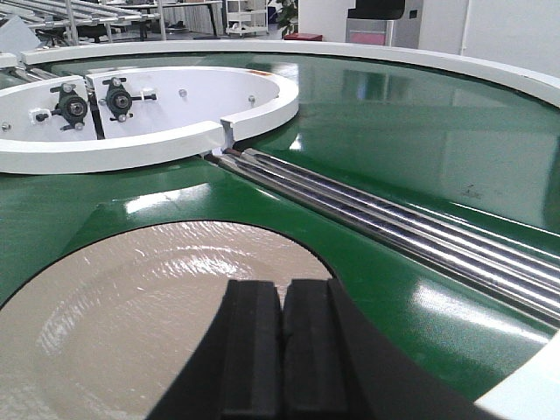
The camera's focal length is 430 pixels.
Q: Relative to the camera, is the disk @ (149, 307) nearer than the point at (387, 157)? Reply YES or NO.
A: YES.
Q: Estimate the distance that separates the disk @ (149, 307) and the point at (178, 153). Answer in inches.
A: 13.4 in.
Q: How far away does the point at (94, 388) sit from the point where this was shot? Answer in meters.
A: 0.245 m.
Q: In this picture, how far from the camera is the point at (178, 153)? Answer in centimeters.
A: 60.9 cm.
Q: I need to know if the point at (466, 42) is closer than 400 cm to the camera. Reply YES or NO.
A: YES.
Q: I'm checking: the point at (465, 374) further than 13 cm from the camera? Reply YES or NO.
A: YES.
